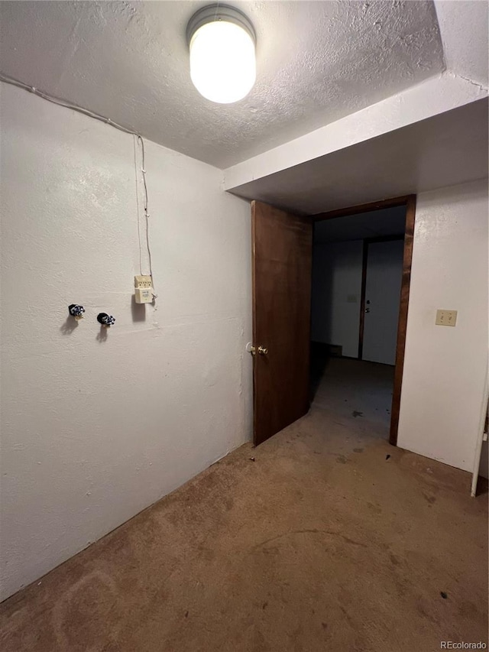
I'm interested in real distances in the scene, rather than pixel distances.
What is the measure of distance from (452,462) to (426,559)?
0.90m

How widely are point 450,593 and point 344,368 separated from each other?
10.2ft

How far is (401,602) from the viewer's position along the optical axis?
1093 millimetres

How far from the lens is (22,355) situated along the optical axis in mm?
1082

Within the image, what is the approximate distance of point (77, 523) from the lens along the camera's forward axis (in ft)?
4.24

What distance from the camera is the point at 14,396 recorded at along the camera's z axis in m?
1.08

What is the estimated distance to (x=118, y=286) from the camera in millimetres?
1330

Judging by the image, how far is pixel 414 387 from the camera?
2021 millimetres

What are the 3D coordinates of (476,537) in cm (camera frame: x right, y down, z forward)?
(120, 110, 137)

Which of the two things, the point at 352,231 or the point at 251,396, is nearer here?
the point at 251,396

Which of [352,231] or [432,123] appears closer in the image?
[432,123]

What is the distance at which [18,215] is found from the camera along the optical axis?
3.41 ft

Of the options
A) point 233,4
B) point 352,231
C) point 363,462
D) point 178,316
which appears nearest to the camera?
point 233,4

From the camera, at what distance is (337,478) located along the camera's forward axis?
1.79 m

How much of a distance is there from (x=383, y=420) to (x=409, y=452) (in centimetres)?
47

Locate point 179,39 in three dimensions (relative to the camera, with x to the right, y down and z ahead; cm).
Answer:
(-21, -91, 84)

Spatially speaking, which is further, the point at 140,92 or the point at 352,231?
the point at 352,231

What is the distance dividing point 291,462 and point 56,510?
143 cm

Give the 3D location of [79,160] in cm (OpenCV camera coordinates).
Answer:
(-74, -74, 118)

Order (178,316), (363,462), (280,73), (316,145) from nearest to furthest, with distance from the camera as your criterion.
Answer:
(280,73) → (316,145) → (178,316) → (363,462)

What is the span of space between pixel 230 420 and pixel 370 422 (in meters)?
1.40

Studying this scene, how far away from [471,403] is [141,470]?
2.18m

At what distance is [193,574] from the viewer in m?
1.21
